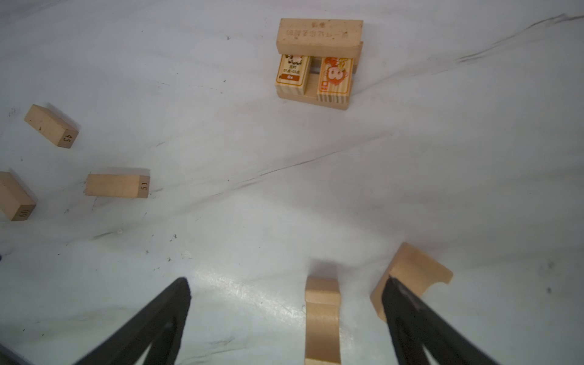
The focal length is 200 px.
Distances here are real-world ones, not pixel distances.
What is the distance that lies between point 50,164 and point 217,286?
287mm

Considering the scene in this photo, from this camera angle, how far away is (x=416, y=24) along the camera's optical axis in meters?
0.211

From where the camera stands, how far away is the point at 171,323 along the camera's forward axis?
0.081 metres

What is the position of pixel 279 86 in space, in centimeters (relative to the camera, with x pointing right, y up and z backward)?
(-0.5, 8.0, -20.3)

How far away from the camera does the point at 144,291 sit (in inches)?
9.13

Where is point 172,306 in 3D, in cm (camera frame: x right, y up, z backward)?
(-4.5, -5.0, -8.2)

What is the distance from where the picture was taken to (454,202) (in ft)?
0.610

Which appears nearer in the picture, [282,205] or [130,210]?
[282,205]

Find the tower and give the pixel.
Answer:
[318, 63]

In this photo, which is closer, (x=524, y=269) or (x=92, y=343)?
(x=524, y=269)

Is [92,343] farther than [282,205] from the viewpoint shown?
Yes

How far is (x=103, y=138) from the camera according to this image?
10.61 inches

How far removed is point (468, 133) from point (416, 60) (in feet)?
0.273

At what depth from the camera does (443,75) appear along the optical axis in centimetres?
20.1

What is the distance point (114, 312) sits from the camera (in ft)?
0.771

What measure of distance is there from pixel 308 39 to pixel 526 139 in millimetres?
210

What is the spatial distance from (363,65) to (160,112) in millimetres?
246

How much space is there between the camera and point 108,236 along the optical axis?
9.83 inches
